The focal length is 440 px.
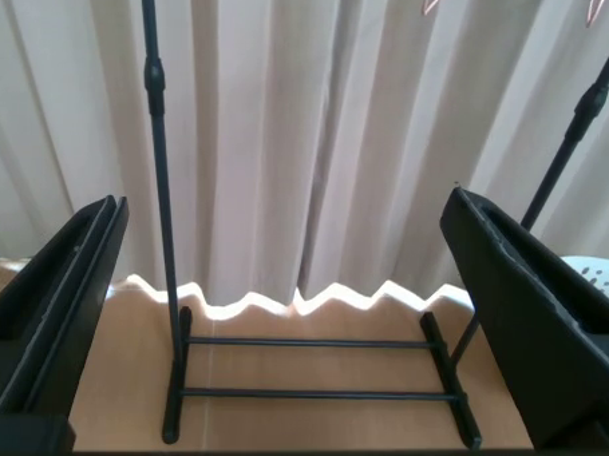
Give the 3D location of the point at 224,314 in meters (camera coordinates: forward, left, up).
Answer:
(1.350, 0.252, -0.269)

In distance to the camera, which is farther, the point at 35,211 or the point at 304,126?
the point at 35,211

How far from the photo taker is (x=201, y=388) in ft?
3.766

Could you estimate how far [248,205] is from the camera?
3.830ft

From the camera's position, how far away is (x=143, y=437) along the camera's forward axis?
1.030 m

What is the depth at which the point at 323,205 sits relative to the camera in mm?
1164

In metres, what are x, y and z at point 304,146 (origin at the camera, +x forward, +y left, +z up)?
(1.049, 0.004, 0.195)

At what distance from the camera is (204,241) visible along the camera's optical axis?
1217 mm

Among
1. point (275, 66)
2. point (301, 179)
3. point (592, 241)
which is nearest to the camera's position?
point (275, 66)

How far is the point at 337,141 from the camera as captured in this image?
105.1 centimetres

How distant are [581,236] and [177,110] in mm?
1172

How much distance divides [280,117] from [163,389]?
0.765 meters

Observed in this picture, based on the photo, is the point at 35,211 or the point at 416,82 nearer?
the point at 416,82

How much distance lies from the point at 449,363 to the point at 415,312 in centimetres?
22.5

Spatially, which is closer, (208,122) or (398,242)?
(208,122)

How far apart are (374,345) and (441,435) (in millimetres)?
285

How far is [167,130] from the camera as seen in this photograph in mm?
998

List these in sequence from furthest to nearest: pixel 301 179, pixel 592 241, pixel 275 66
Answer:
pixel 592 241 > pixel 301 179 > pixel 275 66

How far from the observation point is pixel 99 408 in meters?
1.069

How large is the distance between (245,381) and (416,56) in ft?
2.961

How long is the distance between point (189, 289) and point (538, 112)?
3.488 ft

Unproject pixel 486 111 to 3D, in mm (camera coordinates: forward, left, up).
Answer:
(1062, -412, 268)

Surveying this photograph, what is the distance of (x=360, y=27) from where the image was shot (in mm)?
904
